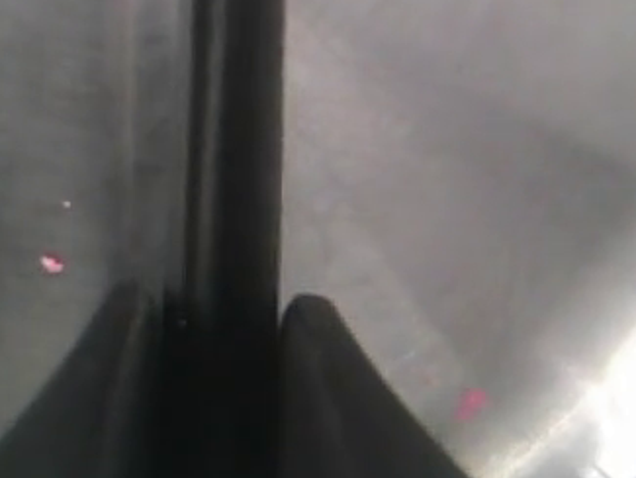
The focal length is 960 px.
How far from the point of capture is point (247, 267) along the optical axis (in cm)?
11.6

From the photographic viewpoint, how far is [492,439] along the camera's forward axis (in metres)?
0.16

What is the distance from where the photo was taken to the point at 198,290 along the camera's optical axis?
0.12 metres

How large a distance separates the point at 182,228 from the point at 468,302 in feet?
0.20

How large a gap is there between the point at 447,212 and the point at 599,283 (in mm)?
29

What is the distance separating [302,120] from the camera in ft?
0.48

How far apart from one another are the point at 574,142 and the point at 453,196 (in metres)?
0.02

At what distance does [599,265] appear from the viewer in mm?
166

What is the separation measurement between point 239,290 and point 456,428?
61 mm

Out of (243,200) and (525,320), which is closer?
(243,200)

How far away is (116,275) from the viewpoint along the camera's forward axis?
0.14 m

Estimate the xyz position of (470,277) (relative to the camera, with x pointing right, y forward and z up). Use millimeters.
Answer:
(24, 160, -6)

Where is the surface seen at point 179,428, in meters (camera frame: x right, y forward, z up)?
(-0.016, 0.115, -0.022)

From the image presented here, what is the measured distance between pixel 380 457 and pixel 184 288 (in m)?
0.04

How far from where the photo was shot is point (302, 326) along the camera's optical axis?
11.2 centimetres

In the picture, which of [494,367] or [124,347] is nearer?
[124,347]

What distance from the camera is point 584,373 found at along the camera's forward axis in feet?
0.55

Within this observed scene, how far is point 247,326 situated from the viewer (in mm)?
115

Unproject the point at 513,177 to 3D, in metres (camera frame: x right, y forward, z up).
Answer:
(0.031, 0.160, 0.010)

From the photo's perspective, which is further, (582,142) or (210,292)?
(582,142)

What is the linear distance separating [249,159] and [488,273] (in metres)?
0.06
